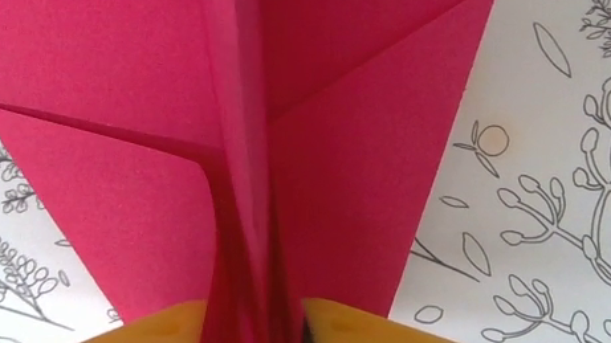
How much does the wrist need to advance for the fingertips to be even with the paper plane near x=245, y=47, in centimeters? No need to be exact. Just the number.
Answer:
3
